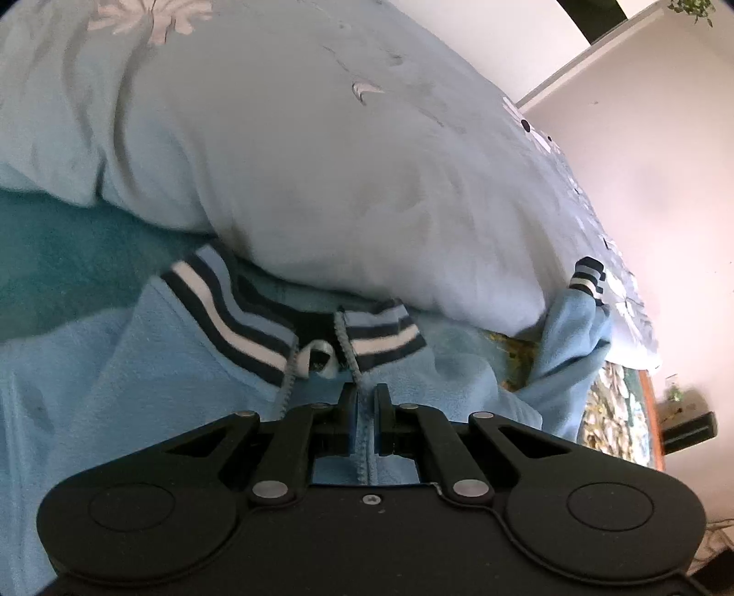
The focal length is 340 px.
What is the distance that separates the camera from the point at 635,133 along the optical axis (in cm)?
162.8

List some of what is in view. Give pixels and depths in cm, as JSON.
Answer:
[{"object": "striped cuff", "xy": [590, 275], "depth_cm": 32.2}, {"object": "striped collar", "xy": [239, 317], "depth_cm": 17.2}, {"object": "pale blue pillow", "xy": [321, 161], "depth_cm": 22.0}, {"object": "patterned bedspread", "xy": [615, 404], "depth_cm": 50.8}, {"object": "light blue fleece jacket", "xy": [152, 367], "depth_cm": 14.4}]

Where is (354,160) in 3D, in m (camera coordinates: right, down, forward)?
(-0.015, -0.111, 0.244)

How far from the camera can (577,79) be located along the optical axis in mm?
2035

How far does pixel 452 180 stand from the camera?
333 millimetres

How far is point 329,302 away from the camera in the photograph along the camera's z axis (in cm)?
21.8

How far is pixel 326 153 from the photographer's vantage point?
226 millimetres

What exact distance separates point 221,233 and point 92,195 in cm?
8.0

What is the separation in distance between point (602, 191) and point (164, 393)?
244.8 cm

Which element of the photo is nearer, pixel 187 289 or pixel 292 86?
pixel 187 289

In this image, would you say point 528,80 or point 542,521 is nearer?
point 542,521

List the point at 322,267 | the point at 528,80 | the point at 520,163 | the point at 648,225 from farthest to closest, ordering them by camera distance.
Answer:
the point at 648,225 > the point at 528,80 > the point at 520,163 > the point at 322,267

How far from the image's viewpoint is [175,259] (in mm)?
177

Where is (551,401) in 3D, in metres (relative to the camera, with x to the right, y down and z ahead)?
(0.167, 0.090, 0.283)

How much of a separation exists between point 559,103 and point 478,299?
2910 mm

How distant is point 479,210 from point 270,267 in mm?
242

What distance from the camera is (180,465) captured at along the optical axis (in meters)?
0.060

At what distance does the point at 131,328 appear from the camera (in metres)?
0.138
